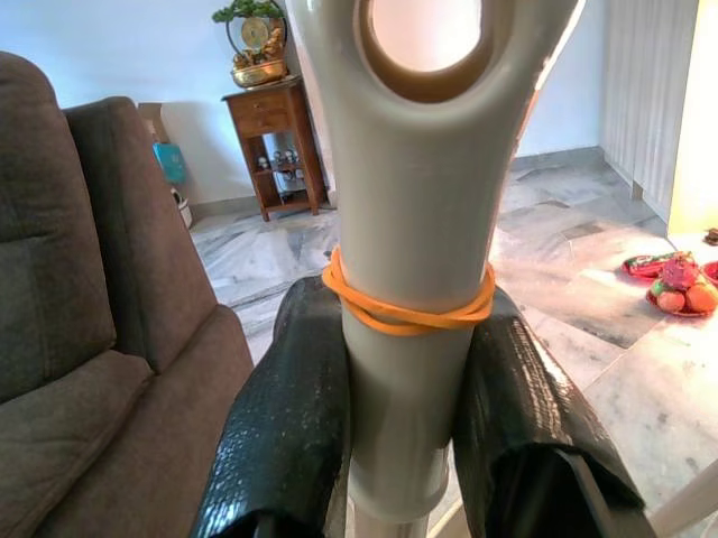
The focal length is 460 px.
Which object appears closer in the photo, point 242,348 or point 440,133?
point 440,133

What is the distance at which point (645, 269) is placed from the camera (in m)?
1.377

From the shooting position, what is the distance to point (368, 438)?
80mm

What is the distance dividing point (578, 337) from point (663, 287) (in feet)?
0.907

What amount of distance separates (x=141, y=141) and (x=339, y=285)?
2.777 ft

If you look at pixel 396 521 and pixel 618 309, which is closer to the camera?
pixel 396 521

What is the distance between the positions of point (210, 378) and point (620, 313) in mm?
1106

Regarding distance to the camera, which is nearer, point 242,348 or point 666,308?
point 242,348

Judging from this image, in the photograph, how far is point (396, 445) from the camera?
0.079 meters

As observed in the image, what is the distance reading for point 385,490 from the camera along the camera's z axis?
0.089 meters

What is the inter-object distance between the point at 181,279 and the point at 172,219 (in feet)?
0.356

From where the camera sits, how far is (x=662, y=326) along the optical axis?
47.43 inches

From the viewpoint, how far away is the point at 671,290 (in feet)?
4.035

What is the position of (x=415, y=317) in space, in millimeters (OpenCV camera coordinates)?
(7, 7, 60)

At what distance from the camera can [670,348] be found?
113.7cm

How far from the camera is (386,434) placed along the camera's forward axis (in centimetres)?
7.7

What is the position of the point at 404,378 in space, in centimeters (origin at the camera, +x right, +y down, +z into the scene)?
(0.6, 1.7, 6.8)
